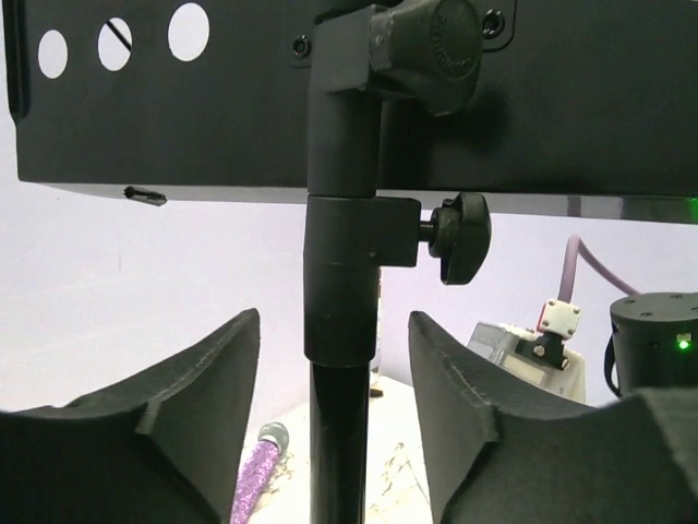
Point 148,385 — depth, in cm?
8.3 cm
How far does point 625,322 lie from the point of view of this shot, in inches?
10.3 in
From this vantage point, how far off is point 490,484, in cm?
6.3 cm
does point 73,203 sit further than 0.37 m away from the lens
yes
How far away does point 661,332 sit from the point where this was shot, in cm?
24.8 cm
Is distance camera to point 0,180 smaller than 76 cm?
yes
